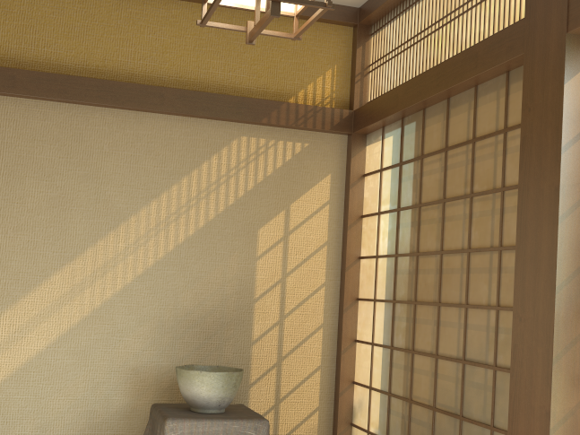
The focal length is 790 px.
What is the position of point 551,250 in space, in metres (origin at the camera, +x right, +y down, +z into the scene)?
(0.94, 0.12, 2.87)

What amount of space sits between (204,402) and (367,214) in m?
1.50

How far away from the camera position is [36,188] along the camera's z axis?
4.35 meters

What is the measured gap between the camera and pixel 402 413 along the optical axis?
409 cm

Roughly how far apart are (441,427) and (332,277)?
1367 mm

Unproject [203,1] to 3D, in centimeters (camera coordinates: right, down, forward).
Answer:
(-19, -47, 175)

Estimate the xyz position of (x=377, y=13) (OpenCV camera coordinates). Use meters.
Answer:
(0.51, -1.19, 4.73)

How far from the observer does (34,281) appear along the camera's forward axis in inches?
169

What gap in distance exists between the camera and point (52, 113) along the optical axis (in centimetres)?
440

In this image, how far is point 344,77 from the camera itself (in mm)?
4942

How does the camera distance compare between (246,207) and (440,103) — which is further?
(246,207)

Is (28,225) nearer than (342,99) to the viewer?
Yes

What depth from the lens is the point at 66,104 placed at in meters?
4.43

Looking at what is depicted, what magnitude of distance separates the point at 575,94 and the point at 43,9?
9.58 ft

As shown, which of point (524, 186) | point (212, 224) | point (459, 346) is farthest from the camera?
point (212, 224)

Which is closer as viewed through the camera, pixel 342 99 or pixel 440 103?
pixel 440 103

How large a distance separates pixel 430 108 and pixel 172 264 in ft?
5.49

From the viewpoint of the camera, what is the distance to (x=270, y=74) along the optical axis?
189 inches

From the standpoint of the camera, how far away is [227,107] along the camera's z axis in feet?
15.2

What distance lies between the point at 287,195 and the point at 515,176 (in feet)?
5.75

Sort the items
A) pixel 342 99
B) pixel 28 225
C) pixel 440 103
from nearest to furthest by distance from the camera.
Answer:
pixel 440 103 → pixel 28 225 → pixel 342 99

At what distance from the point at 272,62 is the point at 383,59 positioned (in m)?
0.66

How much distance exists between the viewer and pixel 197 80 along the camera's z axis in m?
4.66
